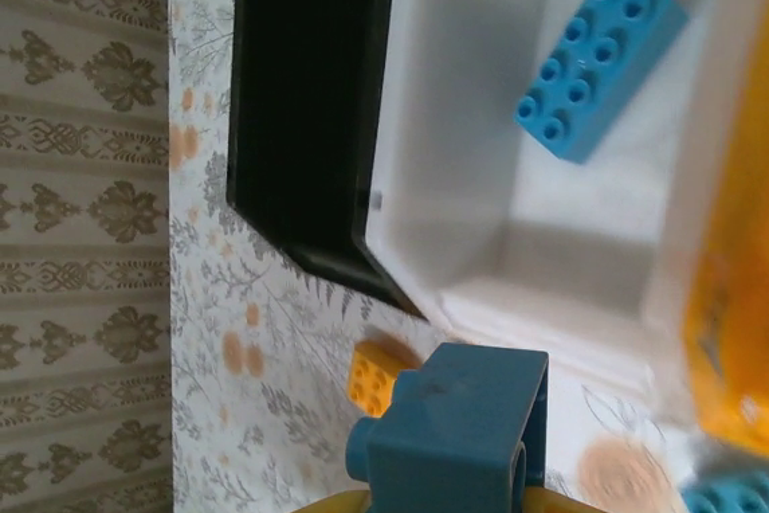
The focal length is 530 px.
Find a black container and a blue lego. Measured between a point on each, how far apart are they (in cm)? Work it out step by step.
Black container: pixel (309, 53), depth ≈ 29.5 cm
Blue lego: pixel (619, 34), depth ≈ 18.7 cm
Offset in the image plane ≈ 14.5 cm
Depth offset = 29.5 - 18.7 = 10.8 cm
Straight-line distance = sqrt(offset in the image plane^2 + depth offset^2) = sqrt(14.5^2 + 10.8^2) = 18.1 cm
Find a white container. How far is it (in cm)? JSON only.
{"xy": [520, 247], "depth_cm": 24.6}
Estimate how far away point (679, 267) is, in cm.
12.6
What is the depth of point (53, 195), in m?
0.531
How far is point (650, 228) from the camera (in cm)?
20.4
